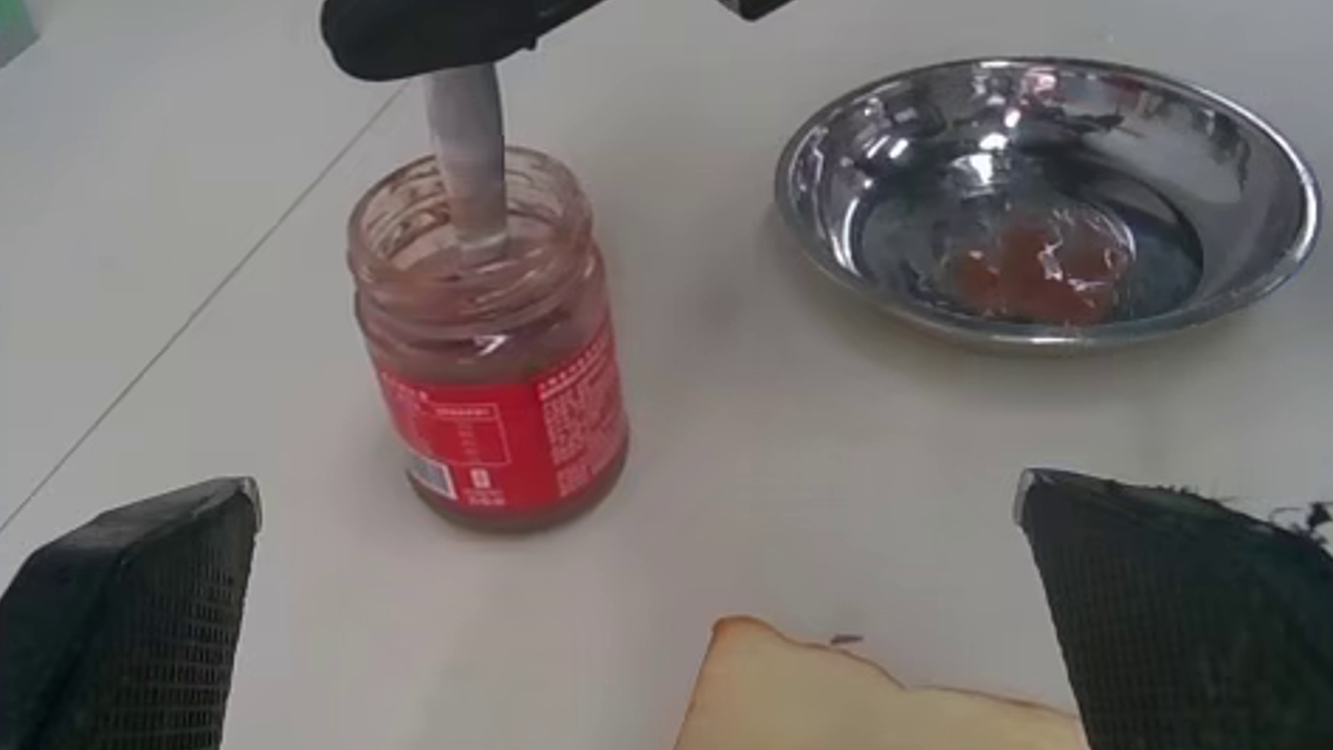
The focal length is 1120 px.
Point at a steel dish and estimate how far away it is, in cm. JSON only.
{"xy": [810, 179], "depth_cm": 33.0}
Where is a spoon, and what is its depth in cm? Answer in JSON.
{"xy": [472, 162], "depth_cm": 22.6}
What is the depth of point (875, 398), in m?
0.289
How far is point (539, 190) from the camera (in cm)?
24.3
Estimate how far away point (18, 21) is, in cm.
54.8
